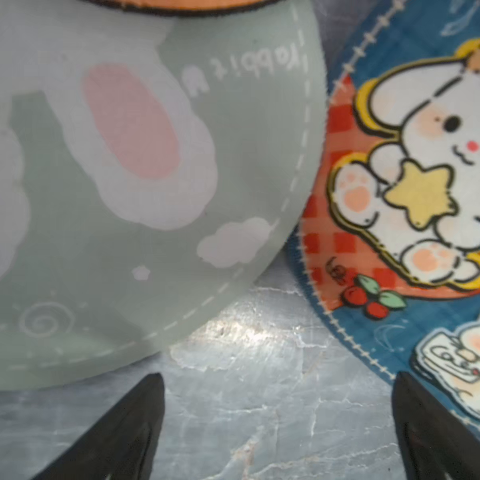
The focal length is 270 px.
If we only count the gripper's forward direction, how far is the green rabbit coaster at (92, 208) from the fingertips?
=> 0.7 inches
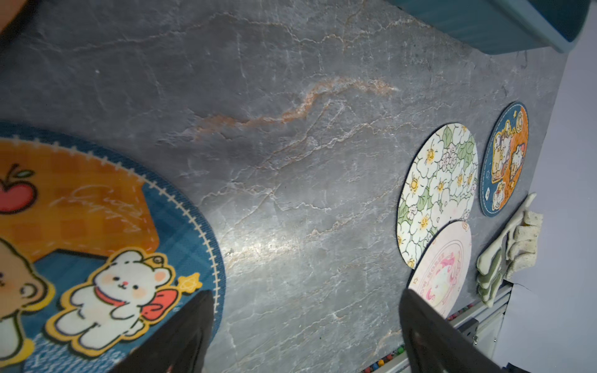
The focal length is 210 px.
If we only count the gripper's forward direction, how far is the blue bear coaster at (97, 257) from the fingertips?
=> 0.7 inches
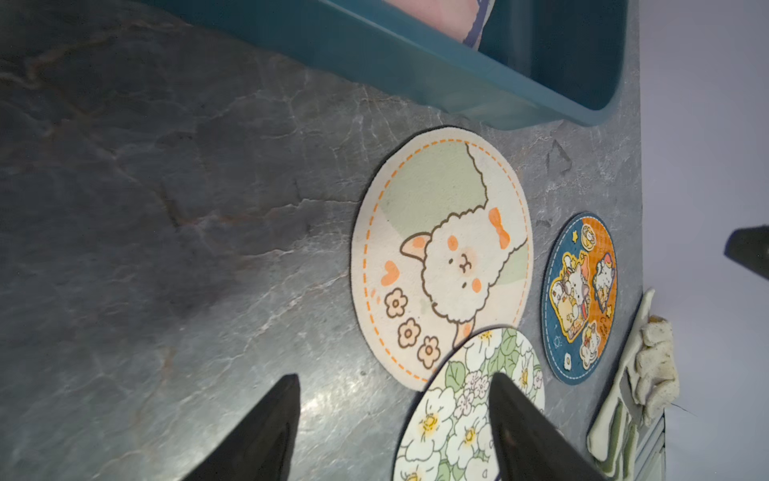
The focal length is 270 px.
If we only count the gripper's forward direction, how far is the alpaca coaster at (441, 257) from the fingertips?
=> 3.9 inches
